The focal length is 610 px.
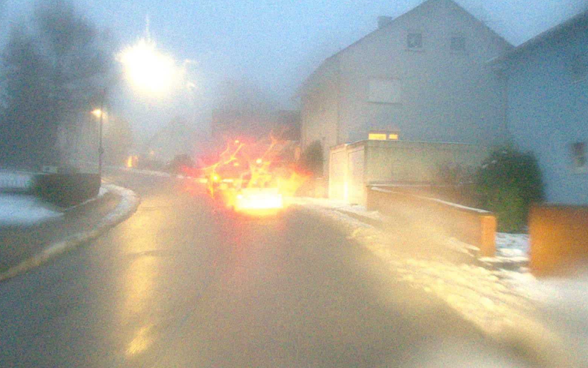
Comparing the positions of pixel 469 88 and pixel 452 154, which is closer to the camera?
pixel 452 154

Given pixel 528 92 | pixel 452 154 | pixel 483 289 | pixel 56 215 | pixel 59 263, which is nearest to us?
pixel 483 289

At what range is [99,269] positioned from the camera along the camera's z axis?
9.42m

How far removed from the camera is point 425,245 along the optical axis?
11309mm

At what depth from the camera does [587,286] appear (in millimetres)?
8066

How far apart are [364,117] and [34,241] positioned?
2183cm

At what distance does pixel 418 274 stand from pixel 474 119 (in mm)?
25470

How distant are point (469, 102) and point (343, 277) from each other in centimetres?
2579

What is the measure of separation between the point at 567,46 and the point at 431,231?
10004mm

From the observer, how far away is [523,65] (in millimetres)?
22530

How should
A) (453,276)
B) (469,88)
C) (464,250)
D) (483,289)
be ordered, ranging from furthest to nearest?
1. (469,88)
2. (464,250)
3. (453,276)
4. (483,289)

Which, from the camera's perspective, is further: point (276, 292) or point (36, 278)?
point (36, 278)

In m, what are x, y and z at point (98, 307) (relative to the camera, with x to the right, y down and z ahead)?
(-2.17, 1.31, 6.89)

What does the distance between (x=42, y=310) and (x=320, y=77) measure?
31.6 m

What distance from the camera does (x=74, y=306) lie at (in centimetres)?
686

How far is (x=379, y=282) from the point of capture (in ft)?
27.2

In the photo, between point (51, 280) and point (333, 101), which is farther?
point (333, 101)

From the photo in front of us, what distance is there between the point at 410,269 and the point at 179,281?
3.39 m

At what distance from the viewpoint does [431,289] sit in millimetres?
7716

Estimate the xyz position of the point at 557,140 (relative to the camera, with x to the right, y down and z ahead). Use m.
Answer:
(8.94, -1.39, 20.11)

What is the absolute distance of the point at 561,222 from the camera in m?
8.31

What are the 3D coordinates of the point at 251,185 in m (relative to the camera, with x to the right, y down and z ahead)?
(-1.29, 0.05, 18.67)

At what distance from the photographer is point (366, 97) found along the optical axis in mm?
31603
